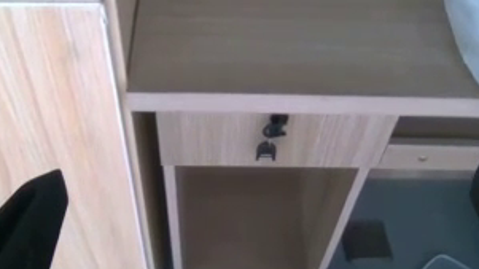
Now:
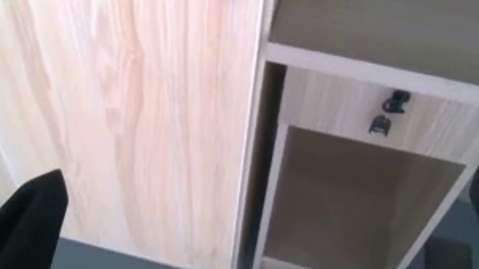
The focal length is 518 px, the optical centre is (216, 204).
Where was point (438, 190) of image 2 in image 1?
[338, 192]
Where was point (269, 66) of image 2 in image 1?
[136, 115]
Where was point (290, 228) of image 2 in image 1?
[205, 252]
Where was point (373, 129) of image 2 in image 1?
[260, 156]
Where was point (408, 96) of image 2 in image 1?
[286, 118]
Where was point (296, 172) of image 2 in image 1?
[199, 192]
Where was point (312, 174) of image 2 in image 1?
[215, 190]
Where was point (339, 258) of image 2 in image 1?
out of view
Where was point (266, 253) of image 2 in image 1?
out of view
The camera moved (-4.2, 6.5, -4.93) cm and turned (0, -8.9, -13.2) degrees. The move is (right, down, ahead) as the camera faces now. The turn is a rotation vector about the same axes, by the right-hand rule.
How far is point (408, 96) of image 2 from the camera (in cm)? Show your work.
Same point in image 1: (286, 118)
Lens distortion: small
Corrected for the turn = (286, 118) rotated by (0, 8.9, 13.2) degrees = (388, 143)
Disparity in y = 143 - 96 = 47 px
Pixels from centre = 143 - 204 = -61 px
Depth = (focal length * move down - pixels from centre * move ahead) / disparity = (518 * 6.5 - (-61) * (-4.93)) / 47 = (3367 - 300.73) / 47 = 3066.27 / 47 = 65.2 cm
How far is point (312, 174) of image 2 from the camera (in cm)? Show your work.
Same point in image 1: (215, 190)
Lens distortion: small
Corrected for the turn = (215, 190) rotated by (0, 8.9, 13.2) degrees = (299, 199)
Disparity in y = 199 - 174 = 25 px
Pixels from centre = 199 - 204 = -5 px
Depth = (focal length * move down - pixels from centre * move ahead) / disparity = (518 * 6.5 - (-5) * (-4.93)) / 25 = (3367 - 24.65) / 25 = 3342.35 / 25 = 133.7 cm
